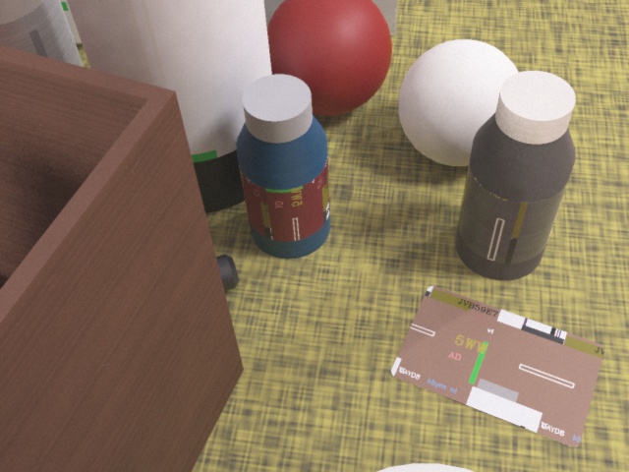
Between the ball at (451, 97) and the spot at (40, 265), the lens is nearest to the spot at (40, 265).
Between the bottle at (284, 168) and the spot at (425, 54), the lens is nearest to the bottle at (284, 168).
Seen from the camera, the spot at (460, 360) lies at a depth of 34.6 centimeters.
